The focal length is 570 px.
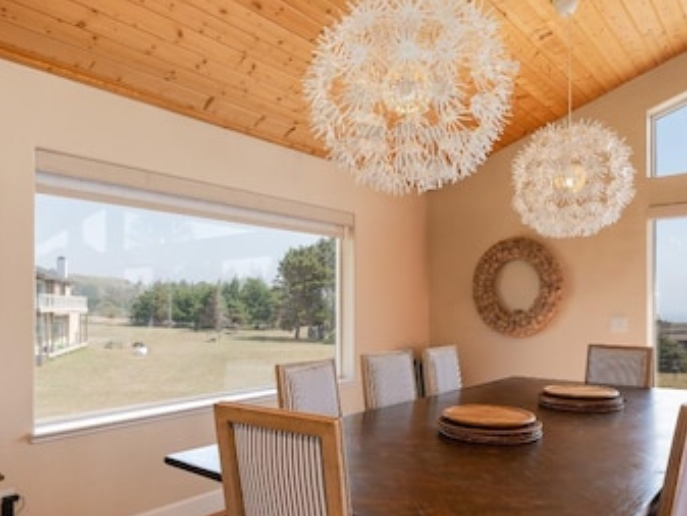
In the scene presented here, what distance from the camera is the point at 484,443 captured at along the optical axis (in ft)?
6.46

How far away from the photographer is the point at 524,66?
3.84 metres

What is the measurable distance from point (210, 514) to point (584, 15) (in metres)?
3.70

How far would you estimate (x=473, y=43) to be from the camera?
1.78 m

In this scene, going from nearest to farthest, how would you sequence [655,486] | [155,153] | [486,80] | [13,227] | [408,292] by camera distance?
[655,486] → [486,80] → [13,227] → [155,153] → [408,292]

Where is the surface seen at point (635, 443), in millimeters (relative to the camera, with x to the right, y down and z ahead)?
(1053, 672, 1981)

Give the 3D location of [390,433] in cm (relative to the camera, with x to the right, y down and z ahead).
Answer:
(18, 68, 214)

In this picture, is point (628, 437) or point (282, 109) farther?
point (282, 109)

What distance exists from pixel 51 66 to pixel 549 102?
11.0 ft

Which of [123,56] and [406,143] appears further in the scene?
[123,56]

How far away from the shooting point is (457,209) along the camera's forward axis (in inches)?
204

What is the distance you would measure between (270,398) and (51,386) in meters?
1.40

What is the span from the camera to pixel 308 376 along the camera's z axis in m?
2.57

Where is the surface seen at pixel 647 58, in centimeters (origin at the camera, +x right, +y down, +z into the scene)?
(217, -140, 421)

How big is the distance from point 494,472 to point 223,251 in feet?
8.40

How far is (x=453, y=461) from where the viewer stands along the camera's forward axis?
1.76 metres

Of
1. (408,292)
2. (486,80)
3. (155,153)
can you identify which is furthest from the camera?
(408,292)

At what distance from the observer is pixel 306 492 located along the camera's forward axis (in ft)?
4.22

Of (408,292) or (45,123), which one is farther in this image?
(408,292)

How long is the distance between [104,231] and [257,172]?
3.49 feet

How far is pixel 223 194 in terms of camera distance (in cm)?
359

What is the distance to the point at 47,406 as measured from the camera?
282 centimetres

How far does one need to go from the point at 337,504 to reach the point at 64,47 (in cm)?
244
